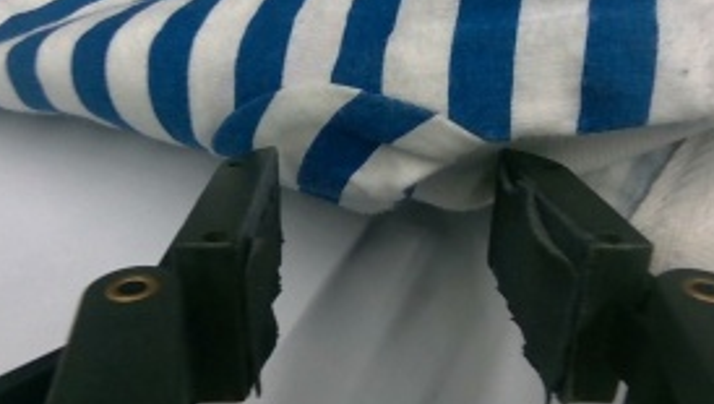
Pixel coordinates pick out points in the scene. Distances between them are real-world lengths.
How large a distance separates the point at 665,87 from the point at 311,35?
0.214 feet

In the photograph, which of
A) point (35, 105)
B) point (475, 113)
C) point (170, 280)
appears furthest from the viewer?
point (35, 105)

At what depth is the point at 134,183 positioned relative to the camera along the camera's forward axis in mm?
136

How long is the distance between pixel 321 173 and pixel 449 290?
0.04 m

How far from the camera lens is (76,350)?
0.06 meters

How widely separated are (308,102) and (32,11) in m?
0.10

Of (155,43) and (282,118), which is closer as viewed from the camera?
(282,118)

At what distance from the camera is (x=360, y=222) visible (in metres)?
0.13

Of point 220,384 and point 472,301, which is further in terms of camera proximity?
point 472,301

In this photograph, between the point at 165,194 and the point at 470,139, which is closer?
the point at 470,139

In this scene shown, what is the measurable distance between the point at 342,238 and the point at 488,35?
0.05 metres

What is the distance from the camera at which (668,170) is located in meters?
0.10

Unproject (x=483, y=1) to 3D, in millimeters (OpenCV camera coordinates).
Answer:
(21, -33, 95)

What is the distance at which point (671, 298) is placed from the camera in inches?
2.70

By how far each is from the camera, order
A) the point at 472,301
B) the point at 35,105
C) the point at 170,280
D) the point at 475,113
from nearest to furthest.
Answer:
the point at 170,280
the point at 475,113
the point at 472,301
the point at 35,105

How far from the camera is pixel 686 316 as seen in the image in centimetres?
6.6

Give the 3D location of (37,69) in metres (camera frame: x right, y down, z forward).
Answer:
(-0.073, -0.031, 0.129)

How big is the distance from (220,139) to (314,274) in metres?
0.04

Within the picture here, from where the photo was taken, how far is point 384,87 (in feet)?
0.32

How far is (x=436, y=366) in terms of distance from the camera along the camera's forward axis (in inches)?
4.30

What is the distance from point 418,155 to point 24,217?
0.10 metres

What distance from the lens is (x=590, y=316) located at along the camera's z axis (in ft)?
0.24

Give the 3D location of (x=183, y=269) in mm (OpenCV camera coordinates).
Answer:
(-23, 9, 74)
